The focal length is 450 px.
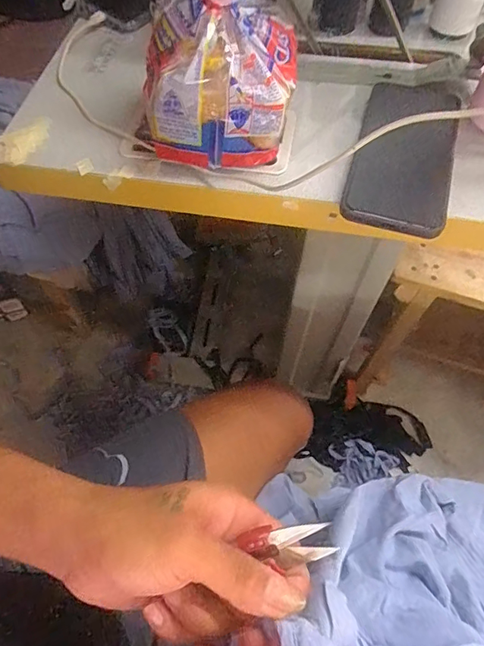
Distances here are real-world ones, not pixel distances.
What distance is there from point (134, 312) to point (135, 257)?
257 mm

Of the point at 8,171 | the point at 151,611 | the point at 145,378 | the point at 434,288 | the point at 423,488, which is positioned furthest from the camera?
the point at 145,378

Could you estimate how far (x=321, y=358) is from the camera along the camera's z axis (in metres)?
0.85

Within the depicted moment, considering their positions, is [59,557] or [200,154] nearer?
[59,557]

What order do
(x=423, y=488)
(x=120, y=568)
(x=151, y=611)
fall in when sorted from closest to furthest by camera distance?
1. (x=120, y=568)
2. (x=151, y=611)
3. (x=423, y=488)

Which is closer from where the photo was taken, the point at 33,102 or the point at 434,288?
the point at 33,102

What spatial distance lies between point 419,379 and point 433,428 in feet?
0.37

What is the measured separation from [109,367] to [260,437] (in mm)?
639

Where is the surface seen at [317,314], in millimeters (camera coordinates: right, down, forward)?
(115, -14, 692)

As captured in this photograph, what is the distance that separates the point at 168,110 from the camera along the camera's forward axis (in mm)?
334

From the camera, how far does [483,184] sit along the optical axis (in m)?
0.37

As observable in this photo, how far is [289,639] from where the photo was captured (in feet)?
0.78

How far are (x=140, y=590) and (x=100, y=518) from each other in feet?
0.13

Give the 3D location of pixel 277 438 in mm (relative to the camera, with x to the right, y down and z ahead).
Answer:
(40, 130, 527)

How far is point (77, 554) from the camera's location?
9.63 inches

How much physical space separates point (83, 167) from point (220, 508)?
0.948 feet

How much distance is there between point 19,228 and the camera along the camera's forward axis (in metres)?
0.64

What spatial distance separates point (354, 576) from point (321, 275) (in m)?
0.35

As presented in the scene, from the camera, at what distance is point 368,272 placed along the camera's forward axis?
584 mm

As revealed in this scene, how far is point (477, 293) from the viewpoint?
25.93 inches

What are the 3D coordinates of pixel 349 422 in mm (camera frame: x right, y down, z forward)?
(230, 209, 989)

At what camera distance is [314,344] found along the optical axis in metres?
0.79
